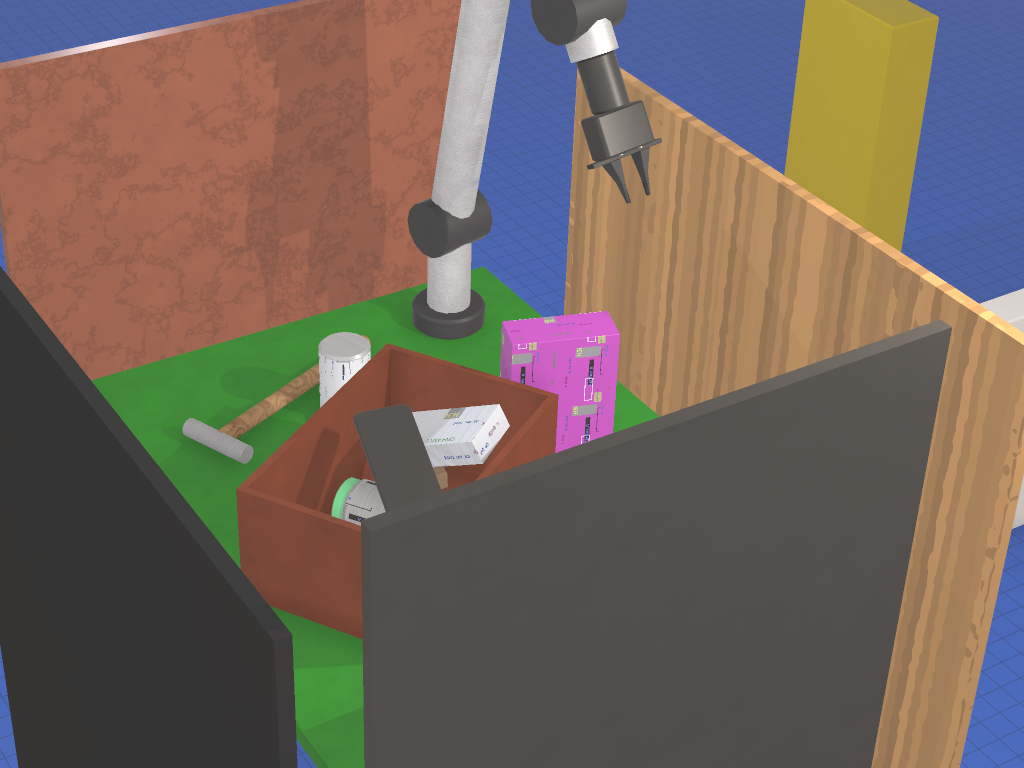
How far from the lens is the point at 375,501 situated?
99.50 inches

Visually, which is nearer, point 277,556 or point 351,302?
point 277,556

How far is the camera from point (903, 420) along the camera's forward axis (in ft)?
7.669

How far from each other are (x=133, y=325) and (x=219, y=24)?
0.486 m

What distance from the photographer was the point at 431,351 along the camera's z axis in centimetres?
301.5

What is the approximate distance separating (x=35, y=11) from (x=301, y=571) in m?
4.041

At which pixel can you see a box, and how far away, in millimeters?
[461,433], 2558 millimeters

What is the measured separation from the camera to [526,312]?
3117 mm

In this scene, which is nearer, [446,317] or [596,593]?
[596,593]

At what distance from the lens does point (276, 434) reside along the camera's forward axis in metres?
2.822

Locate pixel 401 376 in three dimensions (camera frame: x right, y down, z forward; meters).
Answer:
(-0.152, -0.010, 2.722)

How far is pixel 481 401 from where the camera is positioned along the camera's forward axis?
2679 millimetres

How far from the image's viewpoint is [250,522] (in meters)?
2.449

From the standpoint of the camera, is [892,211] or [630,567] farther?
[892,211]

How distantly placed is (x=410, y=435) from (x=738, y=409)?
1.800 ft

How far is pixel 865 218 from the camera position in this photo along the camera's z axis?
4.480 meters

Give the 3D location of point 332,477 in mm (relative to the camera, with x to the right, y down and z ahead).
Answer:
(-241, 125, 2651)

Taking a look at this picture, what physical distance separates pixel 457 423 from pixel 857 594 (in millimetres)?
558

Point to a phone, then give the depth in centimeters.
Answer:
(396, 455), 253.5 centimeters
